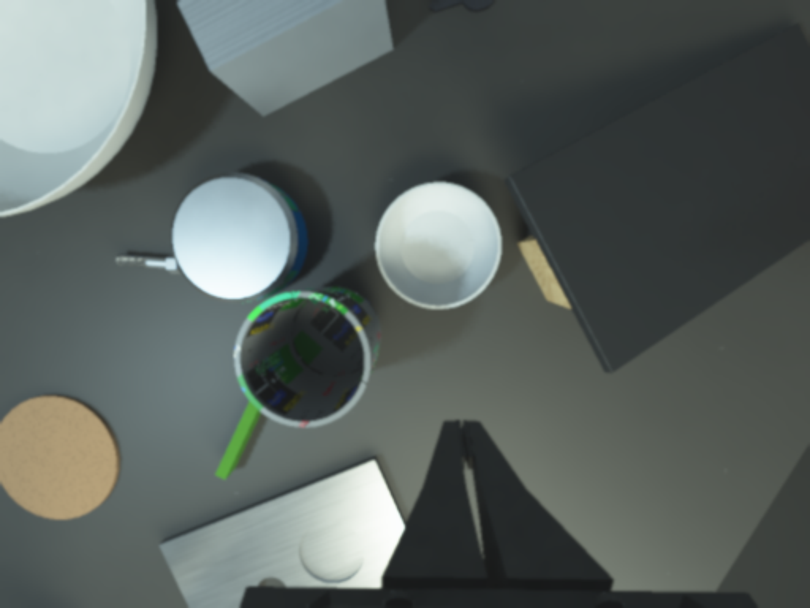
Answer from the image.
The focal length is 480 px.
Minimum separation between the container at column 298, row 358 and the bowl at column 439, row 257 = 2.0 centimeters
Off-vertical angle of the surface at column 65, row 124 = 90 deg
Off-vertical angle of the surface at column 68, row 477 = 90 deg
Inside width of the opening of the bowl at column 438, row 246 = 7.7 centimeters
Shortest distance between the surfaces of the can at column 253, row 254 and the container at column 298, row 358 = 1.3 centimeters
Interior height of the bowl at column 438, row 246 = 2.5 centimeters
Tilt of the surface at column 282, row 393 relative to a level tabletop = 89 deg
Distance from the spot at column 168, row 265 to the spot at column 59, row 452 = 17.1 centimeters
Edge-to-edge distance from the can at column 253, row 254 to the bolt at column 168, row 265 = 0.7 centimeters
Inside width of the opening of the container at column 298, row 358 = 6.8 centimeters
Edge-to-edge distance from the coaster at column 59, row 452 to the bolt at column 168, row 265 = 11.0 centimeters
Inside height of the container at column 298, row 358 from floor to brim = 9.1 centimeters
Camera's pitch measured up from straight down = 6 deg
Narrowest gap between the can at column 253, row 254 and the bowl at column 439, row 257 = 5.2 centimeters
